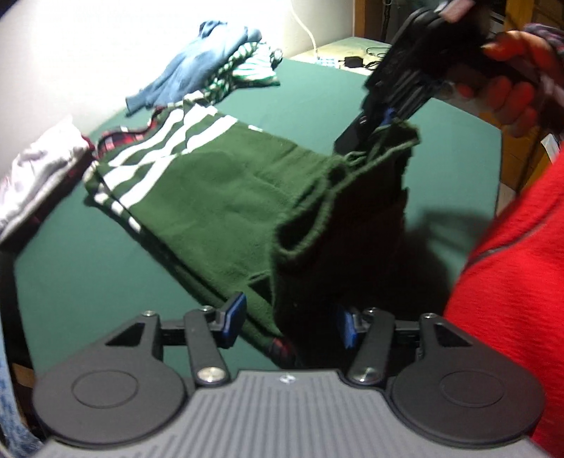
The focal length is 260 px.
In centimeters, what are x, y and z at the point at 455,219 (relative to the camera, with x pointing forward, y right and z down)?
(25.0, 18.4, -1.8)

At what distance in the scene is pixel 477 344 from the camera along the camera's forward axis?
0.203 feet

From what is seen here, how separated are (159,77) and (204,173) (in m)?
0.405

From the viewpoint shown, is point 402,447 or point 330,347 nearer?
point 402,447

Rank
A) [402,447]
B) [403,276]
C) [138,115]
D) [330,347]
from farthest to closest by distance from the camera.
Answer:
[138,115]
[403,276]
[330,347]
[402,447]

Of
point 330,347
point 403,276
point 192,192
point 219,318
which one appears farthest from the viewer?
point 192,192

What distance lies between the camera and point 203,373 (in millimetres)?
58

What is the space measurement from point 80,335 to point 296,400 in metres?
0.286

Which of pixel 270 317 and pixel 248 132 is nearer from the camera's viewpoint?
pixel 270 317

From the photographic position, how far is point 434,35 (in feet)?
0.373

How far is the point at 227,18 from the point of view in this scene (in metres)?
0.594

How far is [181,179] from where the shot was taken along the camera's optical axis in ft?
0.925

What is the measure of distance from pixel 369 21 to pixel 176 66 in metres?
1.270

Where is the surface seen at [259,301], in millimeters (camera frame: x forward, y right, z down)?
(199, -24, 51)

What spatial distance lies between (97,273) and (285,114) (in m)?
0.354

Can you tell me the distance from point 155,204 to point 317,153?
197 mm

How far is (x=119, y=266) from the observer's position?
25.0 cm

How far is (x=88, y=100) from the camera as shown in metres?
0.428

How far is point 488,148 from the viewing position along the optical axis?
32.2 centimetres

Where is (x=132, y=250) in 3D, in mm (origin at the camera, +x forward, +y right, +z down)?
(261, -179, 17)

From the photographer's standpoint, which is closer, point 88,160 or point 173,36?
point 88,160

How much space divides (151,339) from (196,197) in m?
0.222

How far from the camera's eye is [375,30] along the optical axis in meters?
1.163
